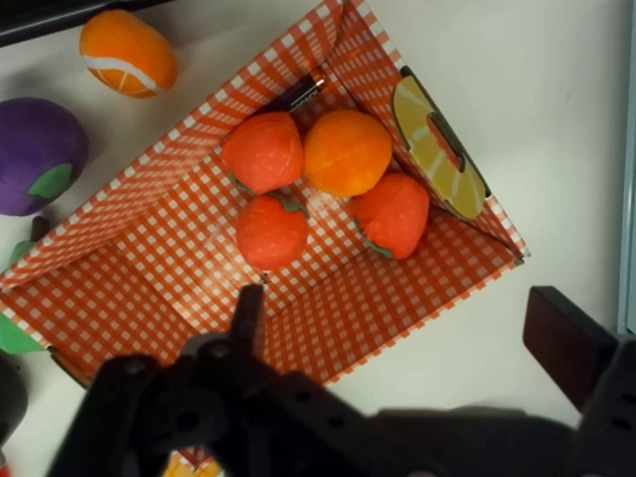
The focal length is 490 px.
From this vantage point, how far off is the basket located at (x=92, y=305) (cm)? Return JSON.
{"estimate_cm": 32.9}
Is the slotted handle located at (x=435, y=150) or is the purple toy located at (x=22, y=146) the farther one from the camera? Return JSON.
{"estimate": "purple toy"}
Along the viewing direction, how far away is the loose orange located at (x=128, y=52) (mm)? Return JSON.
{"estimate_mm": 280}
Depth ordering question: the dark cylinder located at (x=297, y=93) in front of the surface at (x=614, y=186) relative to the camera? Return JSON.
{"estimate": true}
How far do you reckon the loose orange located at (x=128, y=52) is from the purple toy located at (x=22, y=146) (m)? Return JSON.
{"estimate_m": 0.086}
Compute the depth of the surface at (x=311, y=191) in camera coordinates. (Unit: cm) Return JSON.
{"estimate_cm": 35.8}
